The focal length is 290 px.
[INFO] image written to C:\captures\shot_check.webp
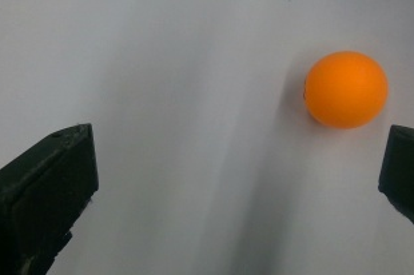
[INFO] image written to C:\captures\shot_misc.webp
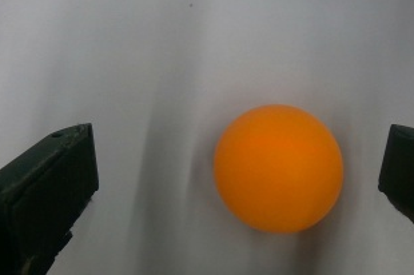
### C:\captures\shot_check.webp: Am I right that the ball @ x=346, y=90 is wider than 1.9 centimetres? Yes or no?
yes

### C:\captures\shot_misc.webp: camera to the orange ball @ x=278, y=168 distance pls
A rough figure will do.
8 centimetres

